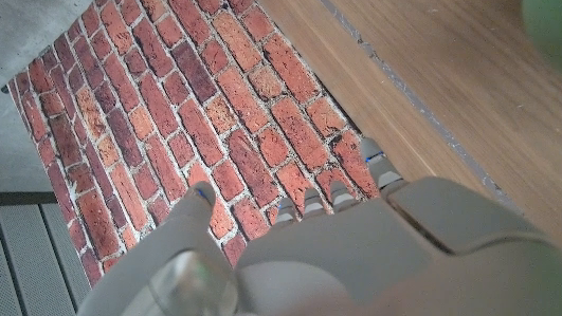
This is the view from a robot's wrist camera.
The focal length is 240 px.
the point at 28,295 distance from viewpoint (centimetres): 108.9
further back: the point at 16,20 or the point at 105,252: point at 16,20
measured depth of the point at 202,19 (centimetres): 65.1
measured depth of the point at 88,221 (centimetres): 67.0
depth reading for the point at 164,181 (centimetres): 62.3
